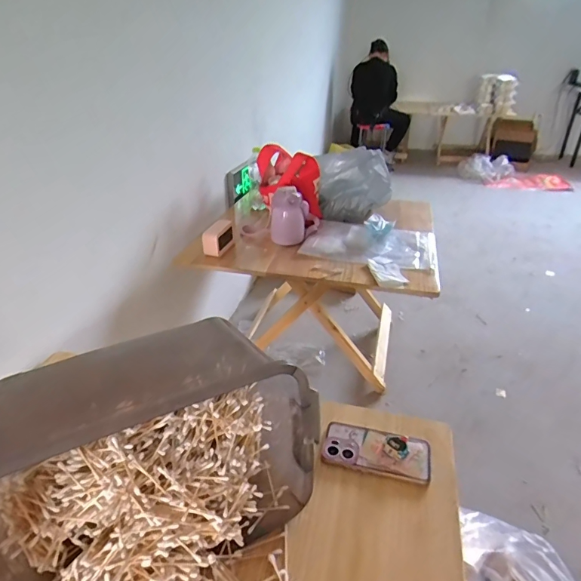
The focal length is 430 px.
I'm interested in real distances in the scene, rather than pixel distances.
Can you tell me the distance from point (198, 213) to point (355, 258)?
1.915 feet

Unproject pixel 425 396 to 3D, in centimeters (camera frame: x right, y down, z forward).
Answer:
(49.6, 39.0, 158.3)

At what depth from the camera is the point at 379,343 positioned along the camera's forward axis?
1724 millimetres

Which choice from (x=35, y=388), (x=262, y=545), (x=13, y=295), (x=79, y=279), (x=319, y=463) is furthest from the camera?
(x=79, y=279)

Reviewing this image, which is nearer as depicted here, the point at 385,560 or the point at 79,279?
the point at 385,560

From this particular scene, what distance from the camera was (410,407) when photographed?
1.56m

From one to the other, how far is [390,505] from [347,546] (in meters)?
0.09

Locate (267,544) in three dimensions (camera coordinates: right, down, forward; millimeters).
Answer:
(-30, 327, 555)

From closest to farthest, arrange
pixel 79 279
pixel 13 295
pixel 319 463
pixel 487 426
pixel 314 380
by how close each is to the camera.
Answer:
pixel 319 463 → pixel 13 295 → pixel 79 279 → pixel 487 426 → pixel 314 380

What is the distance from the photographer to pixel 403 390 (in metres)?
1.59

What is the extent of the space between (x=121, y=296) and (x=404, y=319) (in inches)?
52.09

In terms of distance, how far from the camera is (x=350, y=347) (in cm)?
151.8

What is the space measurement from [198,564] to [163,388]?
0.683ft

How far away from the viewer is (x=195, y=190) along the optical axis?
1.55 metres

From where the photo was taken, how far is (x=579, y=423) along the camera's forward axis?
1.54 m

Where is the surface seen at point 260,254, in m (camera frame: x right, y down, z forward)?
(-0.095, -0.115, 1.377)

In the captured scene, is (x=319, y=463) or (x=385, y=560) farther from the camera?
(x=319, y=463)

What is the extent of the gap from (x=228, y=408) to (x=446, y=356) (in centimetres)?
145.1

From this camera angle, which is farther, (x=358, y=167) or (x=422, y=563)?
(x=358, y=167)

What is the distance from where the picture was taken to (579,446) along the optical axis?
143.7cm

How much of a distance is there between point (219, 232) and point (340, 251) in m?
0.38

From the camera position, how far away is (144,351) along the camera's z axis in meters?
0.57

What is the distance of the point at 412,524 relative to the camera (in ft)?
1.90
